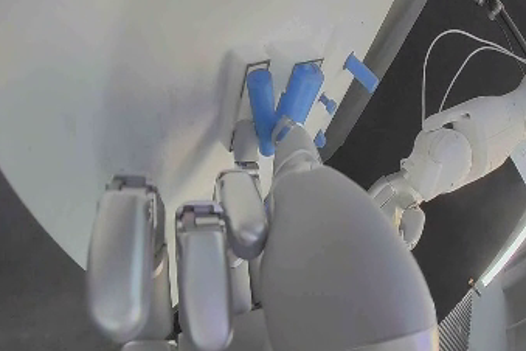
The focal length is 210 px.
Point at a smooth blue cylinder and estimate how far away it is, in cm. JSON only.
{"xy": [304, 83], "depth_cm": 12.7}
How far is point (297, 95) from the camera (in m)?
0.13
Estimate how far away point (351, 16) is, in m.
0.17
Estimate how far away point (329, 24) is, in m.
0.15
